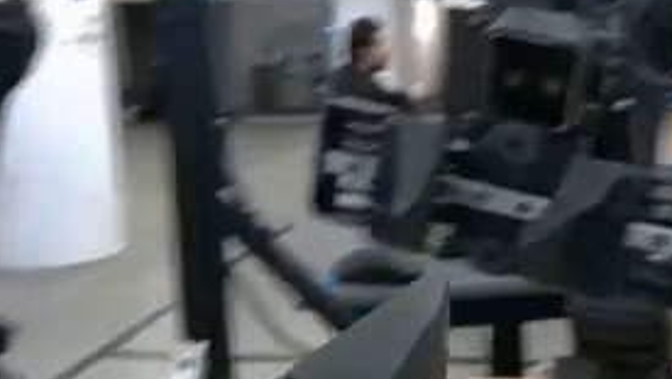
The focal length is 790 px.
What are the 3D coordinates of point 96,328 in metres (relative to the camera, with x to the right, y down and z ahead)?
(-0.965, 0.578, 3.601)

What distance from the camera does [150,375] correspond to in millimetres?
3065

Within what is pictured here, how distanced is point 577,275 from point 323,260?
0.790 m

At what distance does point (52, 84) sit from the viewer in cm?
423.9

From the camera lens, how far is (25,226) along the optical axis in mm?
4377

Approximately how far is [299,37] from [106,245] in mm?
1820

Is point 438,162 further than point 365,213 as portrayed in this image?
No

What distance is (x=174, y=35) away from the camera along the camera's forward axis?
67.3 cm

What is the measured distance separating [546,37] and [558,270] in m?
0.105

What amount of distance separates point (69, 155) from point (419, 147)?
13.817ft

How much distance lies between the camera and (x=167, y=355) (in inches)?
127.82

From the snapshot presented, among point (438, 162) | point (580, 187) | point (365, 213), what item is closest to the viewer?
point (580, 187)

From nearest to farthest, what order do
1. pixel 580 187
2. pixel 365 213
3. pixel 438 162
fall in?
pixel 580 187 < pixel 438 162 < pixel 365 213

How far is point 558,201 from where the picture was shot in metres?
0.308

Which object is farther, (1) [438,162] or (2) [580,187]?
(1) [438,162]

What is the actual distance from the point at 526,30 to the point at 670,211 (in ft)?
0.337

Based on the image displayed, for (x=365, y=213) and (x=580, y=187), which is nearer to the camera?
(x=580, y=187)

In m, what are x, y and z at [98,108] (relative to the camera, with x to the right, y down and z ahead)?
(-1.150, -0.407, 4.313)

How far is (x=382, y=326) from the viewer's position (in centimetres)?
8.9

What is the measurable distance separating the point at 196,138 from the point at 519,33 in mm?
390

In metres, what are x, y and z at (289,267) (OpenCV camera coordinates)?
(-0.035, 0.065, 0.689)

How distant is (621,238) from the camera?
316mm

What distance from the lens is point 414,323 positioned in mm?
89
